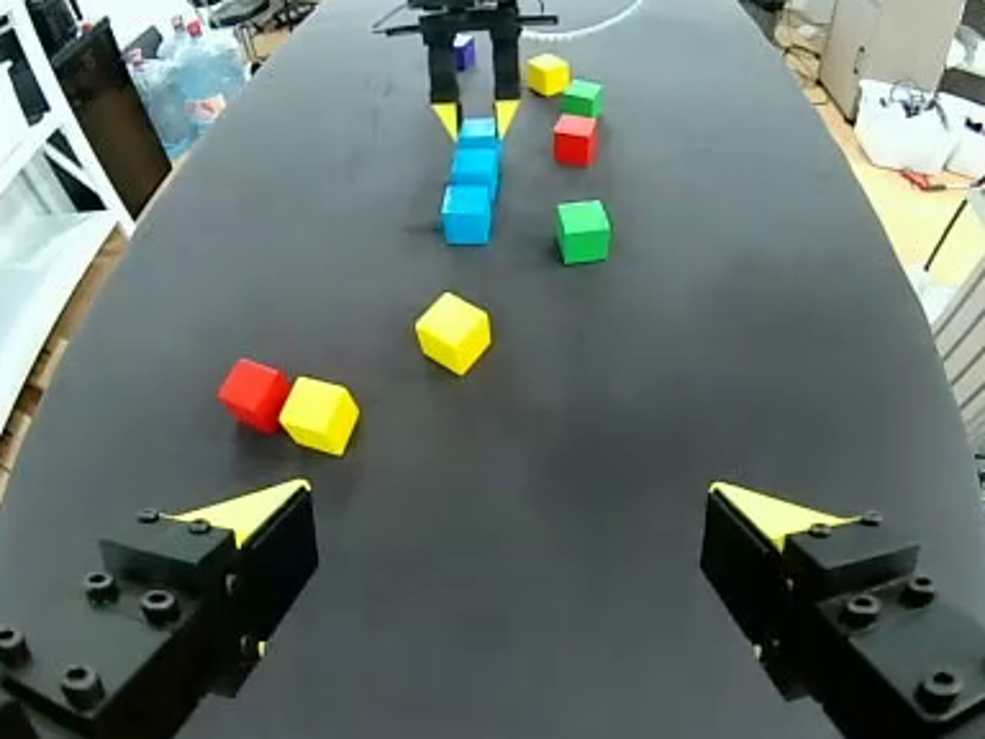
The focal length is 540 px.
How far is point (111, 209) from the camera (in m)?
1.461
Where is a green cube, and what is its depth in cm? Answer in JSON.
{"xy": [580, 219], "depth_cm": 35.9}
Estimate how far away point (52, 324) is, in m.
1.216
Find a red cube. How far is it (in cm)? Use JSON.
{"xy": [252, 391], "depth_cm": 28.3}
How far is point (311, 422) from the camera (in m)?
0.269
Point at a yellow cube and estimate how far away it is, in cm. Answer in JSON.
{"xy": [457, 334], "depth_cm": 30.3}
